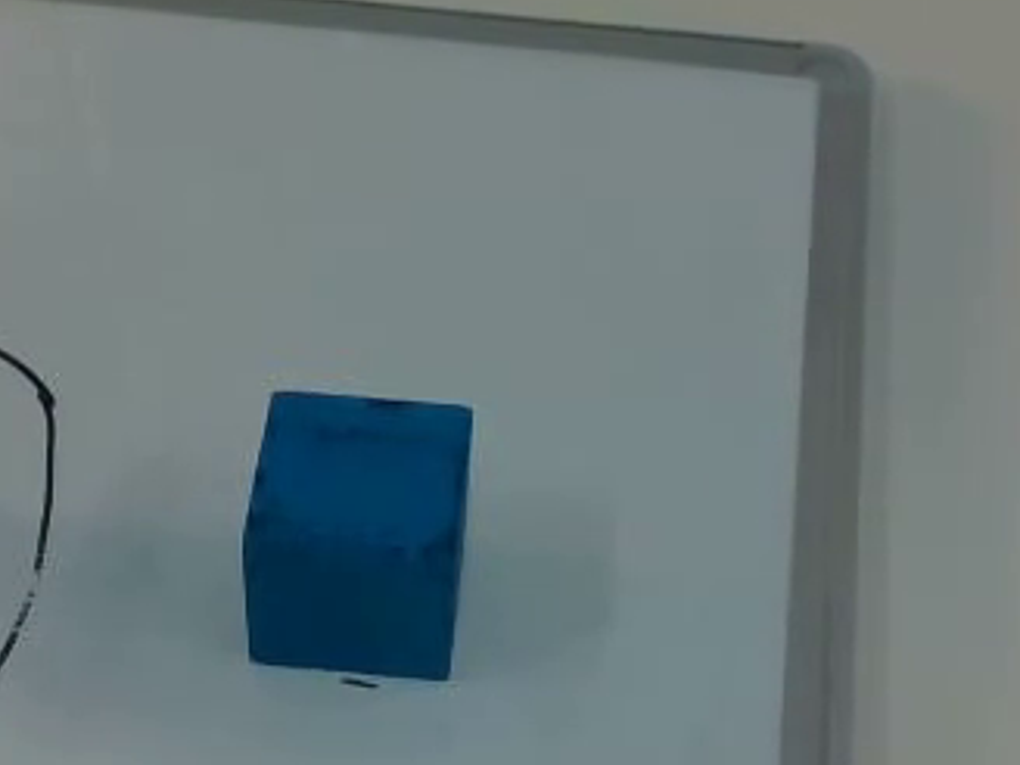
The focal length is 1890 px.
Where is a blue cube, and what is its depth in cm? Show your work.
Pixel: (359, 489)
Opposite edges: (342, 673), (366, 400)
Span in pixels = √((366 - 342)² + (673 - 400)²) = 274 px
Physical span ≈ 6.7 cm
Depth = focal length · physical span / span in pixels = 1890 · 6.7 / 274 = 46.2 cm
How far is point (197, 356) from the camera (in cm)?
54.1
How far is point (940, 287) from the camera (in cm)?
56.5
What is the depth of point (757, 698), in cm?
46.4
